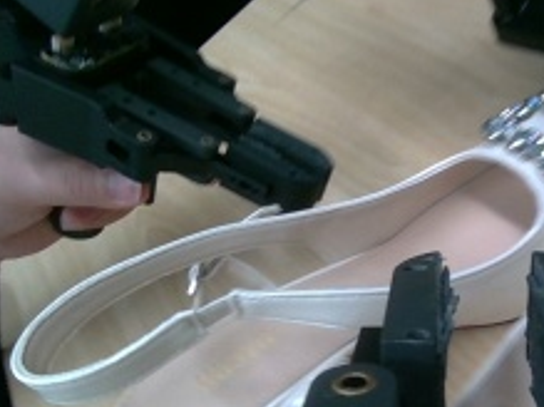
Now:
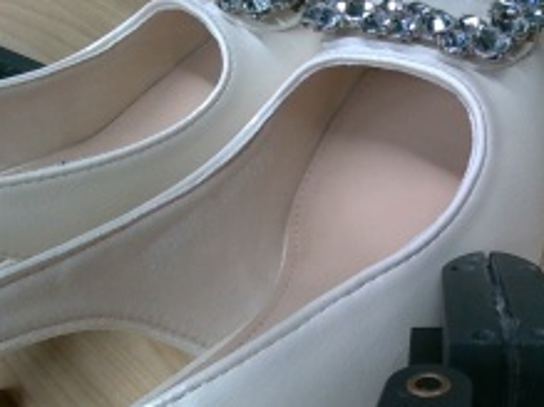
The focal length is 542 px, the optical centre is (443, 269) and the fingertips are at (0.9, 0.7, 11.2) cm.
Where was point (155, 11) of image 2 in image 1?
[467, 158]
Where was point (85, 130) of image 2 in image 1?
[390, 233]
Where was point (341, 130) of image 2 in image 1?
out of view
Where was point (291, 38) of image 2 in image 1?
out of view
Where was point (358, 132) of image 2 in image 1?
out of view
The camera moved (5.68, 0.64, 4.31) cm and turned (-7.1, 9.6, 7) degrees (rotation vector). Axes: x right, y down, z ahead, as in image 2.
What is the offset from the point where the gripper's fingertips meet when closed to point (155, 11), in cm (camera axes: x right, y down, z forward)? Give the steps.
Same point in image 1: (467, 158)
Lens distortion: small
Corrected for the turn = (467, 158) rotated by (7.1, -9.6, -7) degrees = (357, 88)
Disparity in x = 357 − 155 = 202 px
Pixels from centre = 357 − 443 = -86 px
Depth = (focal length × move right − pixels from centre × move ahead) ÷ disparity = (542 × 5.68 − (-86) × 4.31) ÷ 202 = (3078.56 − (-370.66)) ÷ 202 = 3449.22 ÷ 202 = 17.1 cm
Right of the camera ≈ -9.2 cm
Down from the camera ≈ -8.3 cm
From the fingertips = (right, down, depth) − fingertips = (-9.2, -8.3, 17.1) − (0.9, 0.7, 11.2) = (-10.1, -9.0, 5.9) cm
If I closed now, would that point be between the fingertips? no
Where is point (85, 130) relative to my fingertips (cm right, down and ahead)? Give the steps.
Same point in image 1: (390, 233)
Lens distortion: small
Corrected for the turn = (390, 233) rotated by (7.1, -9.6, -7) degrees = (286, 175)
Disparity in x = 286 − 85 = 201 px
Pixels from centre = 286 − 443 = -157 px
Depth = (focal length × move right − pixels from centre × move ahead) ÷ disparity = (542 × 5.68 − (-157) × 4.31) ÷ 201 = (3078.56 − (-676.67)) ÷ 201 = 3755.23 ÷ 201 = 18.7 cm
Right of the camera ≈ -12.5 cm
Down from the camera ≈ -4.9 cm
From the fingertips = (right, down, depth) − fingertips = (-12.5, -4.9, 18.7) − (0.9, 0.7, 11.2) = (-13.4, -5.6, 7.5) cm
If I closed now, would that point be between the fingertips? no
